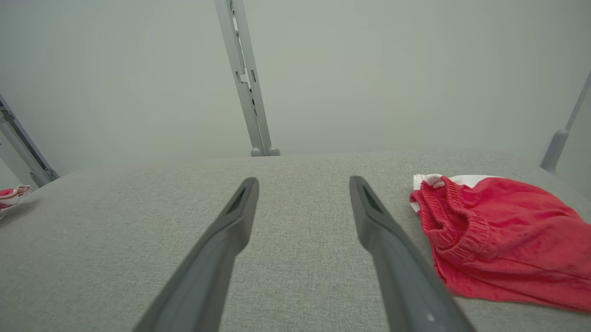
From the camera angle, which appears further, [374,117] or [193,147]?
[193,147]

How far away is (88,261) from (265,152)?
60.8 cm

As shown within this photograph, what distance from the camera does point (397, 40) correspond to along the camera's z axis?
1.994 ft

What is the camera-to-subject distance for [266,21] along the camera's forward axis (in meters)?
0.629

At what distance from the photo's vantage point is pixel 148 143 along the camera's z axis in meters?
0.886

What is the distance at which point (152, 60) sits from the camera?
0.725 meters

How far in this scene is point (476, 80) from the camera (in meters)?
0.630

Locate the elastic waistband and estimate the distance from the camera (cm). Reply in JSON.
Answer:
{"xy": [455, 230], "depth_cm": 19.9}

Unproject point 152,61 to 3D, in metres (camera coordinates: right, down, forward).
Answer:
(-0.466, -0.340, 0.727)

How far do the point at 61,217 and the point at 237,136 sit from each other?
52.8 centimetres

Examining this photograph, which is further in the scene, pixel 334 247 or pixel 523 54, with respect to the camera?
pixel 523 54

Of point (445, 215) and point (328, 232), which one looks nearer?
point (445, 215)

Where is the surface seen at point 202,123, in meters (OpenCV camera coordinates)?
(-0.334, -0.151, 0.816)

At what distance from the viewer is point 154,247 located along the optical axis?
282 mm

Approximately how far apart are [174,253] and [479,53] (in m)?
0.826

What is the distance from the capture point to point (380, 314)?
190mm

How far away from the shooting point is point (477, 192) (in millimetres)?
243

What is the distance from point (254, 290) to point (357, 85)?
62.7 centimetres
